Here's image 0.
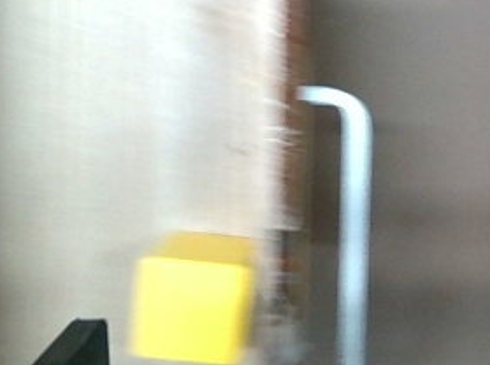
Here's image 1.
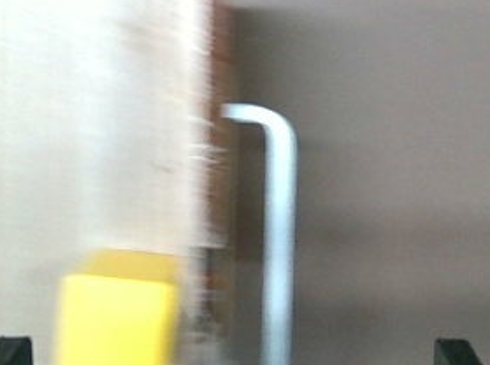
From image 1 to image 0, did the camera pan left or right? left
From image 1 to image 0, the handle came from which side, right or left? left
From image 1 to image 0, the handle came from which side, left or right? left
